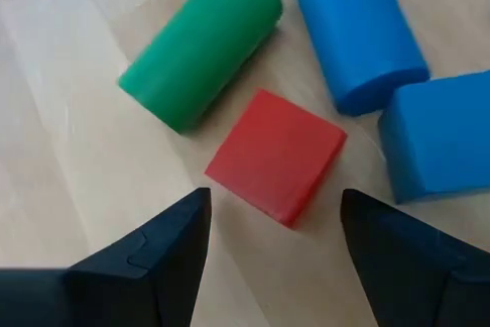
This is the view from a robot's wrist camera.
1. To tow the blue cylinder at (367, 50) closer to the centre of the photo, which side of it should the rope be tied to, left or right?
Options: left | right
left
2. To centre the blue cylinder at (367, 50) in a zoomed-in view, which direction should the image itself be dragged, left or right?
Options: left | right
left
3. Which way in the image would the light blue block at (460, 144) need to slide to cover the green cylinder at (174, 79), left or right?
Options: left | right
left
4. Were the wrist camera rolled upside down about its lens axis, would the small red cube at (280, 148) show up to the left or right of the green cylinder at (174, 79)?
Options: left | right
left
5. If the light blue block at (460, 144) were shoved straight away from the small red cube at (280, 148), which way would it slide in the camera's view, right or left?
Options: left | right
right
